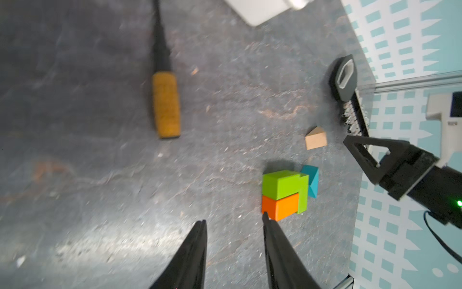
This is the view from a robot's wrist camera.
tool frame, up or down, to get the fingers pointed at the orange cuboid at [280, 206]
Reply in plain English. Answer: For pointing at the orange cuboid at [280, 206], the required vertical shift in the gripper frame is down.
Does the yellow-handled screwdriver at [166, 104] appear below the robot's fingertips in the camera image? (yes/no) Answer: No.
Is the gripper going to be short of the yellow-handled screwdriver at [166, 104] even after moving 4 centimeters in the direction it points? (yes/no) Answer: yes
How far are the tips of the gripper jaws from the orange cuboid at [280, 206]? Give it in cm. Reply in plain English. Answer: The orange cuboid at [280, 206] lies roughly 16.8 centimeters from the fingertips.
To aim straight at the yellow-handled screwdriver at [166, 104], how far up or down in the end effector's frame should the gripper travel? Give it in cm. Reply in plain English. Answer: Looking through the wrist camera, the vertical separation between the gripper's forward line and the yellow-handled screwdriver at [166, 104] is 5.1 centimeters up.
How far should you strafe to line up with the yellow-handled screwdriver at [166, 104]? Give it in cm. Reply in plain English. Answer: The lateral offset of the yellow-handled screwdriver at [166, 104] from the gripper fingertips is 5.8 centimeters to the left.
